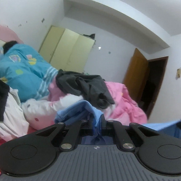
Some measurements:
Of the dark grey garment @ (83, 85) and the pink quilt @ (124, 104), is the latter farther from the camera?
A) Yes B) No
A)
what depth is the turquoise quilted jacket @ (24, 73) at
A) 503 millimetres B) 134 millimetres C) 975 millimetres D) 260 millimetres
A)
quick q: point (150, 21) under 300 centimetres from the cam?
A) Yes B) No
A)
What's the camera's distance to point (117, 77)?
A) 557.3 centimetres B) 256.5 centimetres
B)
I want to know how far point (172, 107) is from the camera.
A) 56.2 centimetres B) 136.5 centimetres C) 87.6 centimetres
B)
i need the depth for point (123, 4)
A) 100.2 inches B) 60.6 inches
B)
